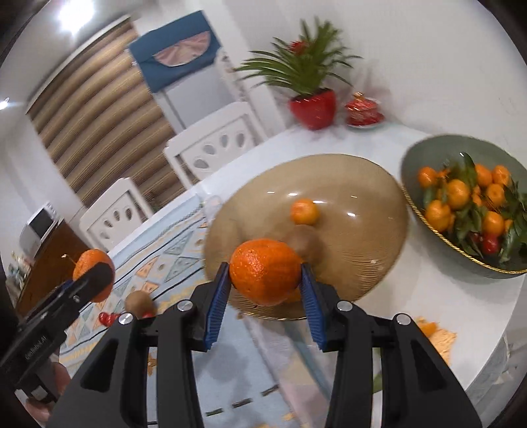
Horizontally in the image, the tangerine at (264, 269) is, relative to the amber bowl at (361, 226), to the left.
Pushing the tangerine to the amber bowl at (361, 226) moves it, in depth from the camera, farther
